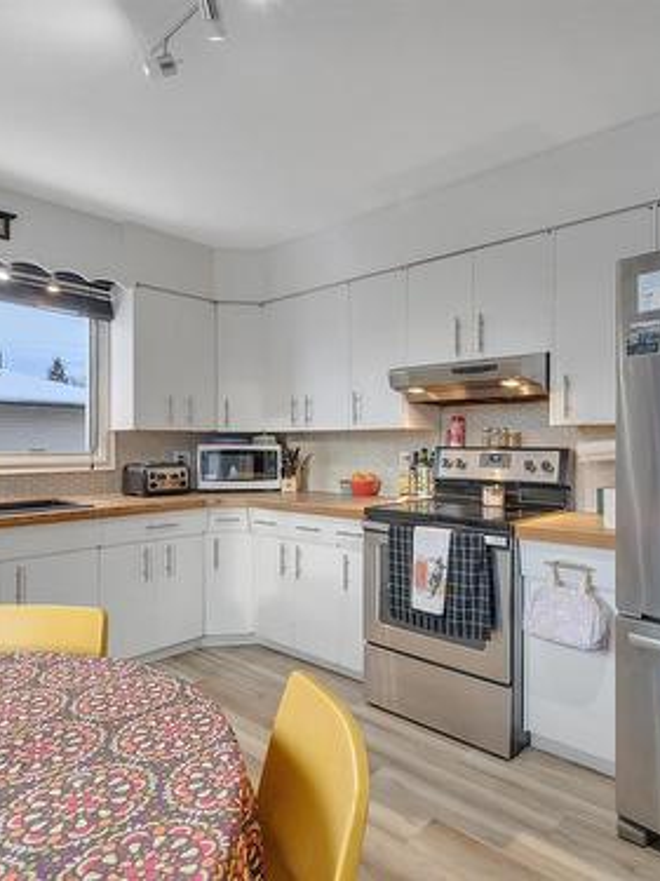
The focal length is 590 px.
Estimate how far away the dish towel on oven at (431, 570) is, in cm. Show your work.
Endpoints: (432, 526), (425, 613)
Physical size ≈ 35.9 cm
Size in pixels = √((432 − 425)² + (613 − 526)²) = 87 px
Distance = focal length × physical size / size in pixels = 590 × 35.9 / 87 = 243.5 cm
